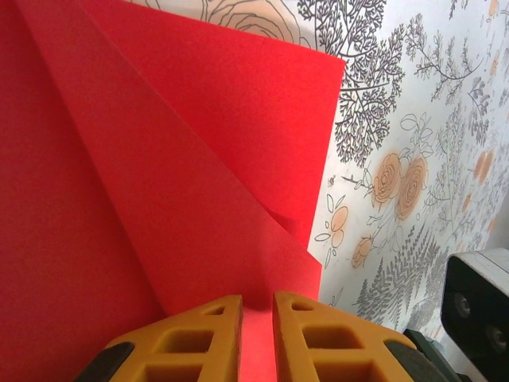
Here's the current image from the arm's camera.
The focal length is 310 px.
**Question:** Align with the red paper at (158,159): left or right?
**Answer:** left

